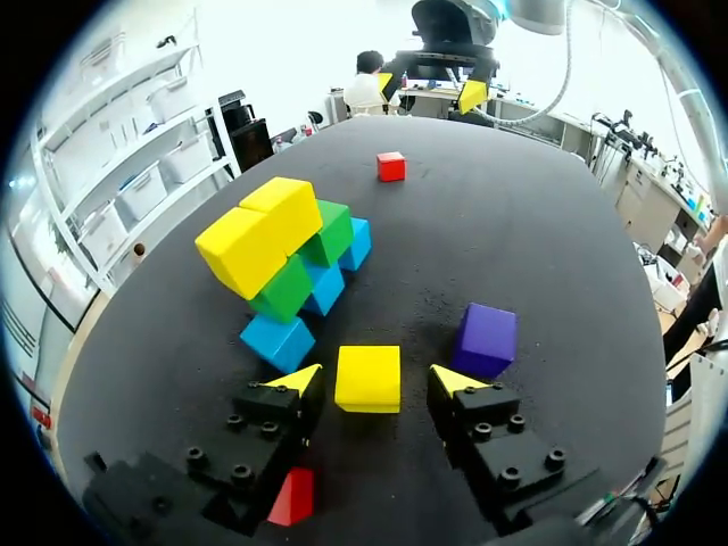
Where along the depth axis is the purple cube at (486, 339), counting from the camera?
0.112 meters
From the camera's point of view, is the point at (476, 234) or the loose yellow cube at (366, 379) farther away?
The point at (476, 234)
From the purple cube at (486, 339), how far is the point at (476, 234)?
0.130 meters
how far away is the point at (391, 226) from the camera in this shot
0.228 meters
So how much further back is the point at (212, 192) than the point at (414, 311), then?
1.383 meters
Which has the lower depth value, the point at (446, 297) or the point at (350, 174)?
The point at (446, 297)
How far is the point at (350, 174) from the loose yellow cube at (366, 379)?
0.290 meters
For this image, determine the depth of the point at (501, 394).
0.066 meters
